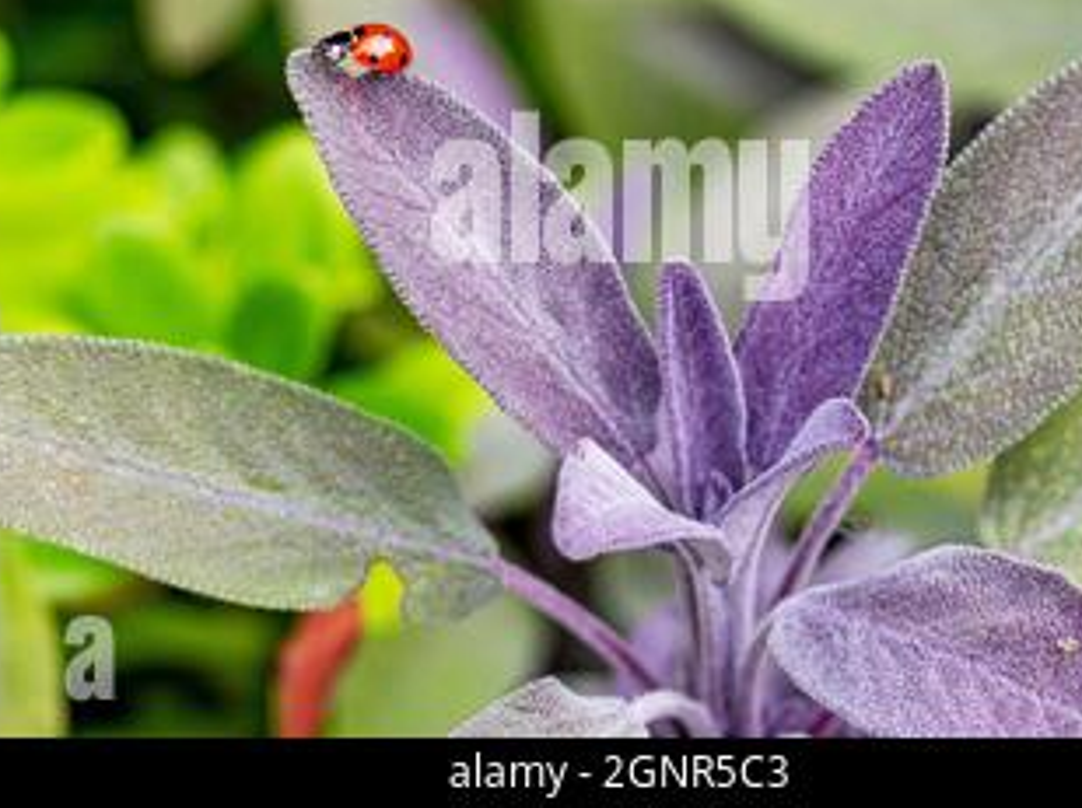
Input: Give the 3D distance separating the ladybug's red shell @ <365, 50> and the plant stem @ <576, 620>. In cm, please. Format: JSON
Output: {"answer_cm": 4.9}
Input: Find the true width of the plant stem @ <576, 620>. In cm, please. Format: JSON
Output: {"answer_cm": 0.2}
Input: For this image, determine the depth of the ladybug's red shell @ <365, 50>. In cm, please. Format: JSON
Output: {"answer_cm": 26.1}
